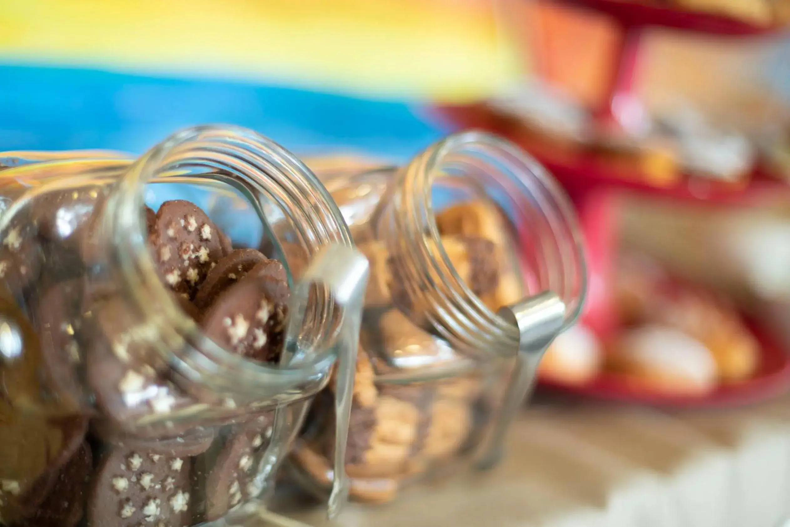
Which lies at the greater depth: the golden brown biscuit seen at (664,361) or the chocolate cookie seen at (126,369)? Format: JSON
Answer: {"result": "golden brown biscuit"}
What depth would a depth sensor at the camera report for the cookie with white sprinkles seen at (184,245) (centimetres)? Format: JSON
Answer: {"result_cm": 40.0}
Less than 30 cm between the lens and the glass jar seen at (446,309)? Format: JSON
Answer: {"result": false}
